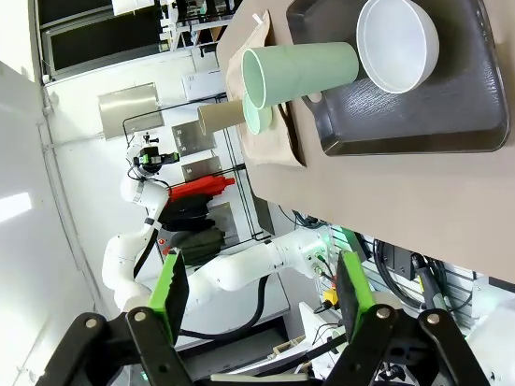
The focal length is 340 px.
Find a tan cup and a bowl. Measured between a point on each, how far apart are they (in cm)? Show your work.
Tan cup: at (216, 117), depth ≈ 94.8 cm
Bowl: at (396, 33), depth ≈ 36.8 cm
Gap across the image ≈ 28.1 cm
Depth gap = 94.8 - 36.8 = 58.0 cm
Total distance = √(gap across the image² + depth gap²) = √(28.1² + 58.0²) = 64.4 cm
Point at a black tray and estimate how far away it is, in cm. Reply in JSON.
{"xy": [456, 112], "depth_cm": 33.5}
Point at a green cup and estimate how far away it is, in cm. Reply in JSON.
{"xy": [280, 75], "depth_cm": 43.0}
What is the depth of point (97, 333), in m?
0.090
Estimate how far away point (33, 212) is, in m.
3.077
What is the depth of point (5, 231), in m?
2.519
